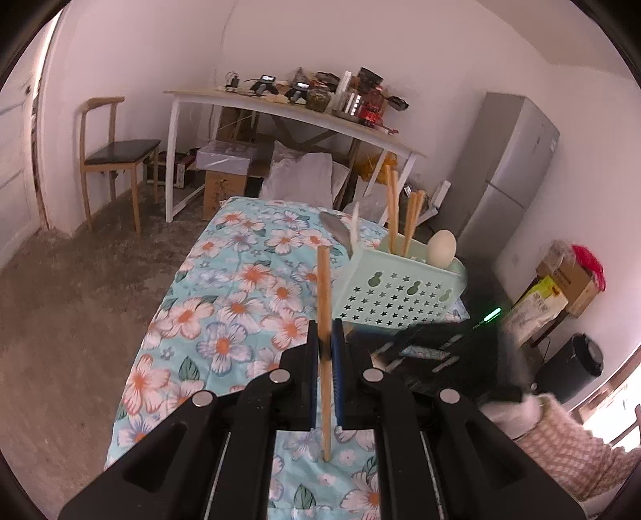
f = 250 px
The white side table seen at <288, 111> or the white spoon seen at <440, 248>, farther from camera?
The white side table, I'd say.
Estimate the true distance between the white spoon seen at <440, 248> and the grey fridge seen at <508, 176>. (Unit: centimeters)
approx 193.3 centimeters
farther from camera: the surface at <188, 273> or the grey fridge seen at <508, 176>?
My answer is the grey fridge seen at <508, 176>.
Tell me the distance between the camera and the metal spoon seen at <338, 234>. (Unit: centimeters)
I'd say 32.1 centimeters.
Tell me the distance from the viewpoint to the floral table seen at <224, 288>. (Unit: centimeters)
It's 32.2 centimeters away.
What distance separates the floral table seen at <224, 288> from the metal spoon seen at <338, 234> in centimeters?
The distance is about 17.2 centimeters.
